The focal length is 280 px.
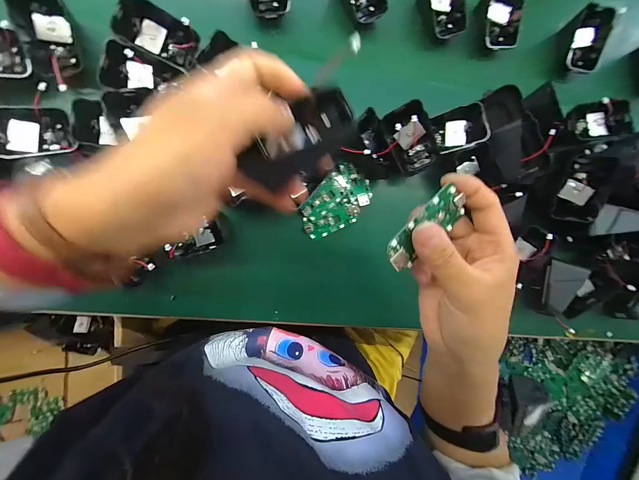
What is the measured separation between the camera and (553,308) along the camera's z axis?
12.69 inches

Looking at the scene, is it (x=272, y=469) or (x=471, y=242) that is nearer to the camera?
(x=272, y=469)

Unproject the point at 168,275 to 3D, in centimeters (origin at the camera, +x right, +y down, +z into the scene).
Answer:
(-16.8, 4.0, 30.7)

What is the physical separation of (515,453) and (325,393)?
2.296 feet

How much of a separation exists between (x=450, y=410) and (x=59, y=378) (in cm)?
73.2

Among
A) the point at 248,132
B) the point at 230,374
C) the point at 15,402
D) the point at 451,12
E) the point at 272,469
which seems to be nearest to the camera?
the point at 248,132

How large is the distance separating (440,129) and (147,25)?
32.1 cm

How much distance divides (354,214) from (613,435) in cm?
89.2

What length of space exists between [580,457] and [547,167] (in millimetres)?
758

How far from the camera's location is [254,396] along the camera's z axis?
0.642 ft

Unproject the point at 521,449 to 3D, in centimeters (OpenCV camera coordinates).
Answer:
(46.3, 47.8, 63.3)

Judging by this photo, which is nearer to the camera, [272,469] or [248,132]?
[248,132]

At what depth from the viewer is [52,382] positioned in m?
0.561

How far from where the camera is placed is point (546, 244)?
306mm

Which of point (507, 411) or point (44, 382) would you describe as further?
point (44, 382)

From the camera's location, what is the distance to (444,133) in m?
0.315

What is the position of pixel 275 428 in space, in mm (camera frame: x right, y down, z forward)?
(-28, 123, 180)

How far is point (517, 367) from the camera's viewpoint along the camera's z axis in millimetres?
641

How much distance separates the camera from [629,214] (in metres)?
0.289

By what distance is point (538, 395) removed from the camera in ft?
0.855

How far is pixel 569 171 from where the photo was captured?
28.8 cm

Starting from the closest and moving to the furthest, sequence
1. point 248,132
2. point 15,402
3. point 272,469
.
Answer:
point 248,132 < point 272,469 < point 15,402

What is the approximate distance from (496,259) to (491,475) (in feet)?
0.714
